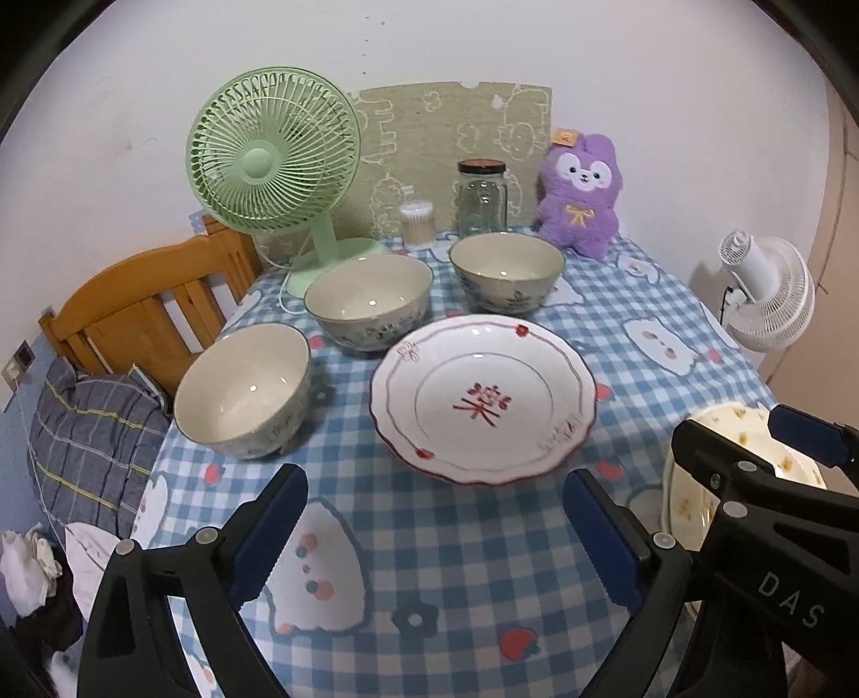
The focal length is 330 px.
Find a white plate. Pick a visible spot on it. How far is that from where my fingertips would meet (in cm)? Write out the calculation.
Where the fingertips would meet: at (432, 461), depth ≈ 13.1 cm
White plate: at (475, 398), depth ≈ 27.7 cm
Ahead = object depth - fingertip depth = 27.7 - 13.1 = 14.6 cm
Right of the fingertips ≈ 3.6 cm
Down from the fingertips ≈ -1.5 cm
Straight-line distance = √(ahead² + right² + down²) = √(14.6² + 3.6² + (-1.5)²) = 15.1 cm
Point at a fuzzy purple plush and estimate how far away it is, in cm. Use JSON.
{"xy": [580, 175], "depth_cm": 40.7}
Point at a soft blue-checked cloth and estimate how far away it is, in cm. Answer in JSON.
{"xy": [496, 582], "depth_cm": 17.5}
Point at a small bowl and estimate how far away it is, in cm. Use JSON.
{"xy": [493, 280], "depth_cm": 29.5}
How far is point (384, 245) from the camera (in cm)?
50.4
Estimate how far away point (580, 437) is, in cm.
20.8
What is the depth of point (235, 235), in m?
0.476
